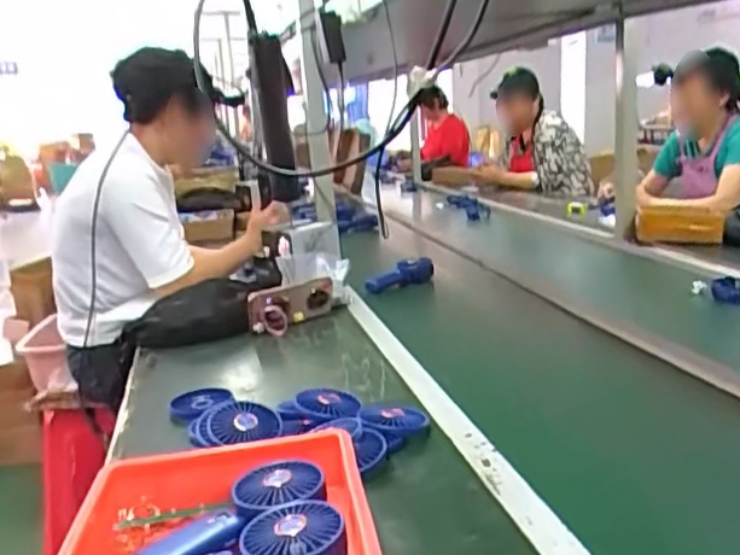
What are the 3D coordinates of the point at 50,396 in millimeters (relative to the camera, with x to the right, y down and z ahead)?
(-794, 296, 1838)

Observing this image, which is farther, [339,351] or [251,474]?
[339,351]

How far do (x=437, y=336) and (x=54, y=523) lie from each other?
110.5 cm

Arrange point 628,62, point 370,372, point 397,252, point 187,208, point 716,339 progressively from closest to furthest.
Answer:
point 370,372
point 716,339
point 628,62
point 397,252
point 187,208

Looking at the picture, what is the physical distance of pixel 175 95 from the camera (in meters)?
1.72

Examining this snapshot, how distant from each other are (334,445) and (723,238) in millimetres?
1564

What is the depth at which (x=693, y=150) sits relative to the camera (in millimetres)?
2628

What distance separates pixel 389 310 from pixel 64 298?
80.6 centimetres

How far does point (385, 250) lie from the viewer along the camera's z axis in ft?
8.32

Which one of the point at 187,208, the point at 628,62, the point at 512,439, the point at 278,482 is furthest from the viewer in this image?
the point at 187,208

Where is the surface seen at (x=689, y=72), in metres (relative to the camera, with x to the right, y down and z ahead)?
(1.110, -0.710, 2.481)

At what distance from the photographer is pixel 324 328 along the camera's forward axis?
1.35 metres

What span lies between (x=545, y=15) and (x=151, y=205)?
3.561 feet

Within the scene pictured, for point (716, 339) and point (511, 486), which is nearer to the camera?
point (511, 486)

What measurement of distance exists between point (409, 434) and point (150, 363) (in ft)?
2.08

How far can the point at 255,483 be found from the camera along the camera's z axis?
715mm

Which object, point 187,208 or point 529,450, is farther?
point 187,208

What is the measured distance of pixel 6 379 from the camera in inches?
104.50

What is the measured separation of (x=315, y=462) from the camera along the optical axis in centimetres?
74.4

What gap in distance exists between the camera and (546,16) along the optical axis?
6.086 ft

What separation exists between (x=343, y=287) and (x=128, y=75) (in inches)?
29.14

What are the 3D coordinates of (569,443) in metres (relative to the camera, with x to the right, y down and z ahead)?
(0.334, 0.278, 1.206)

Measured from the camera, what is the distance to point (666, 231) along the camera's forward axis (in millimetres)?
1922
